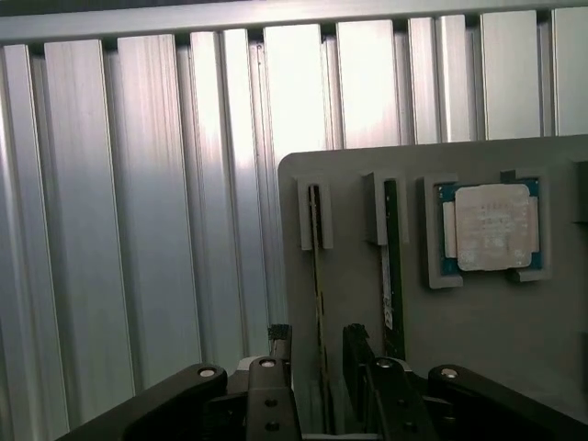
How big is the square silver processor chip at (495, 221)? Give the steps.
True size ≈ 4.3 cm
Opposite edges: (495, 185), (497, 269)
Size in the image = √((497 − 495)² + (269 − 185)²) = 84 px
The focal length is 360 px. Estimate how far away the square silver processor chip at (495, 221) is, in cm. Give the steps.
Depth = focal length × true size / size in the image = 360 × 4.3 / 84 = 18.4 cm
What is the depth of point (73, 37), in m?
0.192
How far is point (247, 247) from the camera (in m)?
0.198
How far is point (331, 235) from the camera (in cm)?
17.0
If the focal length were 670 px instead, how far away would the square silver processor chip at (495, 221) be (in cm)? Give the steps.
Depth = focal length × true size / size in the image = 670 × 4.3 / 84 = 34.3 cm
